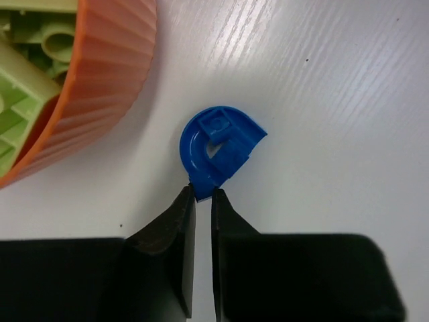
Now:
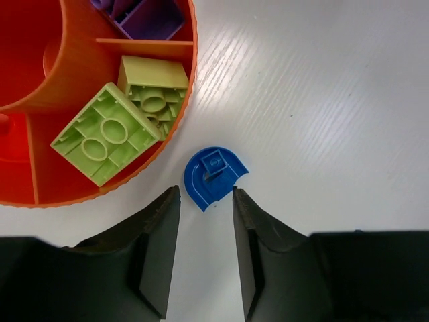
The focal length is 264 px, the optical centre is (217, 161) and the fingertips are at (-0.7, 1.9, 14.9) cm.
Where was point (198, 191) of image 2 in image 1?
[199, 166]
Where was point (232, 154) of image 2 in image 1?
[242, 114]
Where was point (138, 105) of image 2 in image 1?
[36, 51]
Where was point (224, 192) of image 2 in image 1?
[235, 166]
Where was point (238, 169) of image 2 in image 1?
[253, 132]
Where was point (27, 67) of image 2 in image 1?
out of view
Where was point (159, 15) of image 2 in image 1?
out of view
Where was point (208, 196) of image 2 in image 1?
[213, 173]
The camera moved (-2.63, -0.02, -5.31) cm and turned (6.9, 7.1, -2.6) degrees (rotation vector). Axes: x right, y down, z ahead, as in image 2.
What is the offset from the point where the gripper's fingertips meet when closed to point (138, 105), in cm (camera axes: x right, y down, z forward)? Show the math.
Match in image 1: (36, 51)
Lens distortion: small
With the camera's turn undone = (36, 51) rotated by (-6.9, -7.1, 2.6) degrees = (-2, 69)
Parallax in x = -2 - 138 = -140 px
Pixels from centre = -2 - 217 = -219 px
Depth = (focal length * move right - pixels from centre * move ahead) / parallax = (264 * (-2.63) - (-219) * (-5.31)) / (-140) = (-694.32 - 1162.89) / (-140) = -1857.21 / (-140) = 13.3 cm
Right of the camera = (x - centre x) * depth / focal length = (138 - 217) * 13.3 / 264 = -4.0 cm
Down from the camera = (y - centre y) * depth / focal length = (105 - 161) * 13.3 / 264 = -2.8 cm
From the fingertips = (right, down, depth) - fingertips = (-4.0, -2.8, 13.3) - (-0.7, 1.9, 14.9) = (-3.3, -4.7, -1.6) cm
Between the fingers? no
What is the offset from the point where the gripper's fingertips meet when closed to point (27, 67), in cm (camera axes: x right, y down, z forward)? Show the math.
Match in image 1: out of view, so can't triangulate
Estimated depth: about 15.9 cm
Right of the camera: about -11.6 cm
Down from the camera: about -5.7 cm
From the fingertips = (right, down, depth) - fingertips = (-11.6, -5.7, 15.9) - (-0.7, 1.9, 14.9) = (-10.9, -7.6, 1.0) cm
Between the fingers? no
